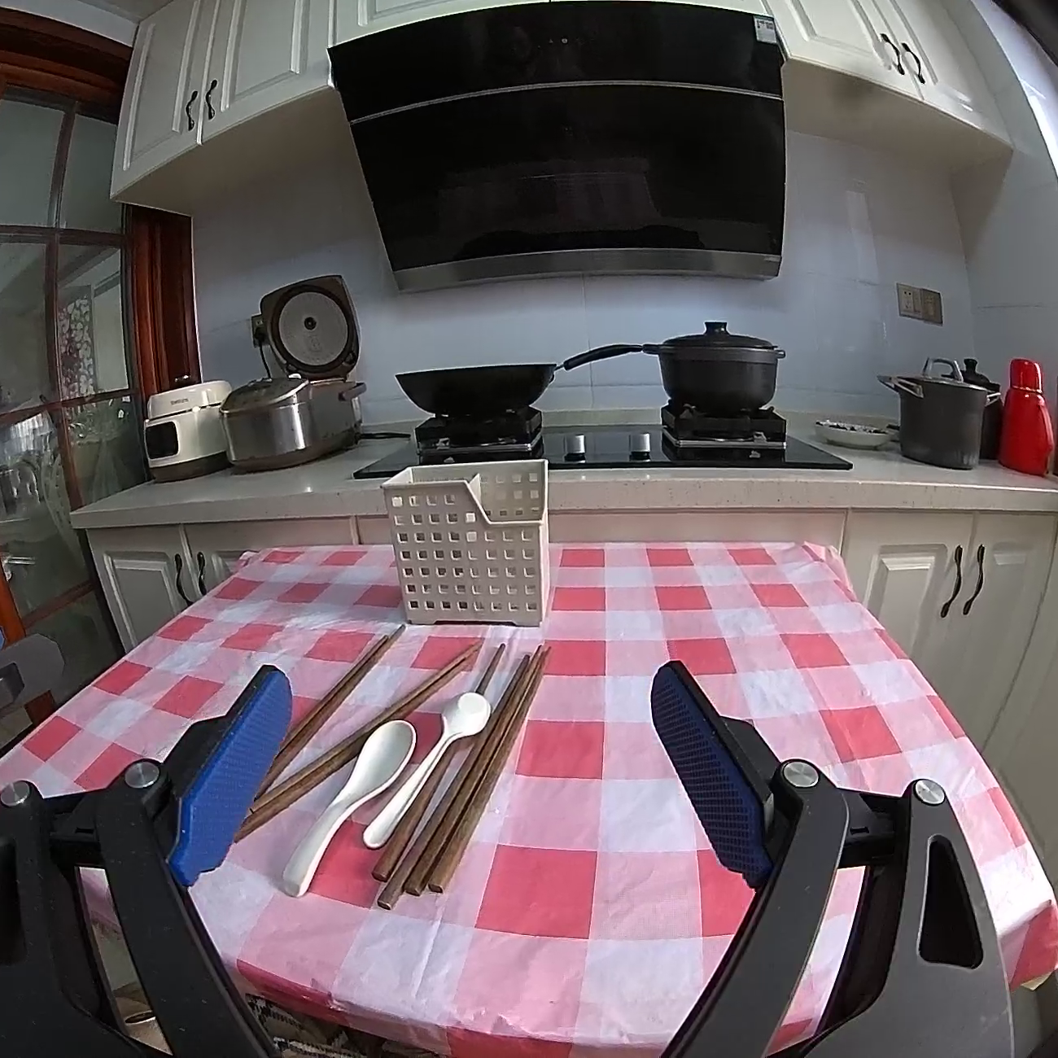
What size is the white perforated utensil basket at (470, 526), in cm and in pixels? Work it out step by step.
Physical span ≈ 16.2 cm
Opposite edges: (464, 464), (468, 622)
Span in pixels = √((468 - 464)² + (622 - 464)²) = 158 px
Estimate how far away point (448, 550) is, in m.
0.47
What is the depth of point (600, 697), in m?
0.36
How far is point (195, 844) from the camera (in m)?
0.06
